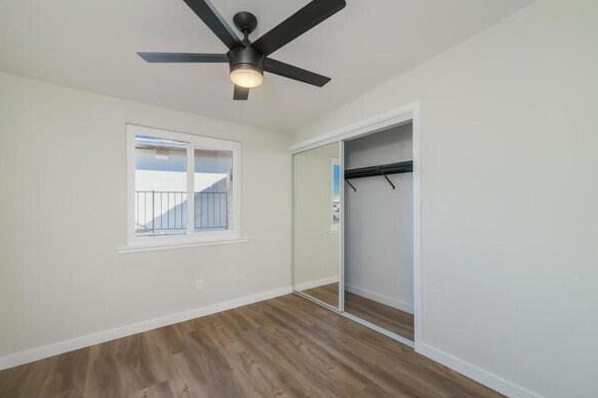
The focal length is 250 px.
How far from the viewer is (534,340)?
1545mm

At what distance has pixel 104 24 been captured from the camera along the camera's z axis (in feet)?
5.10

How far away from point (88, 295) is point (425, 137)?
3387 millimetres

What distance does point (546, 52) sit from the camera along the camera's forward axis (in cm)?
153

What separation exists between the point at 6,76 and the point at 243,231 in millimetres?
2556

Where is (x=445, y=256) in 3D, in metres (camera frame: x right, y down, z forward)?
(1.16, 0.46, 1.99)

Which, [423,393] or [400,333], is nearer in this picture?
[423,393]

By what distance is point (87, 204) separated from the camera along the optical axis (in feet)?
7.67

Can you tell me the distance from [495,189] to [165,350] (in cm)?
299

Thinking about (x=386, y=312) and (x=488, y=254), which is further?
(x=386, y=312)

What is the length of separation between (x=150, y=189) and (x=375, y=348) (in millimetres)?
2846

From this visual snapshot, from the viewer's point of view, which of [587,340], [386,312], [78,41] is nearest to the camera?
[587,340]

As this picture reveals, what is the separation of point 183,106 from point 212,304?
2.35 meters

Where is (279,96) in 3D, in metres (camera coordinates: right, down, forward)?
(-0.20, -1.05, 2.60)

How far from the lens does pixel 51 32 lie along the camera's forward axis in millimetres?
1607

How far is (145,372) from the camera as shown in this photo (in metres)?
1.93

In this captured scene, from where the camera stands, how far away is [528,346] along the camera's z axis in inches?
61.7

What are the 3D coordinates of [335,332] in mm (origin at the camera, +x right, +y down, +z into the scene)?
(371, 1376, 2540)

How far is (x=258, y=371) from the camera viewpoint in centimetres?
195

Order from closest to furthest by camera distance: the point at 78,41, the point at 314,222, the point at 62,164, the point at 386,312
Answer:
the point at 78,41 → the point at 62,164 → the point at 386,312 → the point at 314,222

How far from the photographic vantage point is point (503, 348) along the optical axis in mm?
1674

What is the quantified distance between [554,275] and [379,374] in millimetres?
1323

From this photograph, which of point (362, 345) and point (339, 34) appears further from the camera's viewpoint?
point (362, 345)
